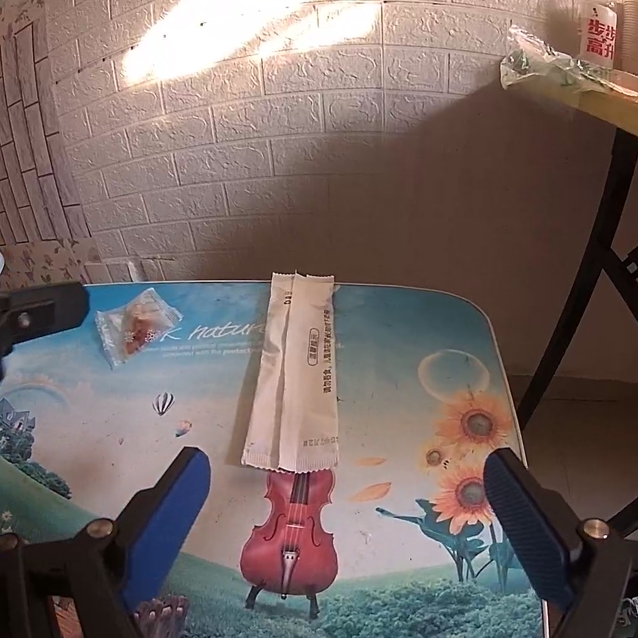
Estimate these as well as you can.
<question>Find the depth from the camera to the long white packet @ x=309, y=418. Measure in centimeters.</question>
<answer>21.2</answer>
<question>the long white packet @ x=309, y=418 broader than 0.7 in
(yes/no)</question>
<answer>yes</answer>
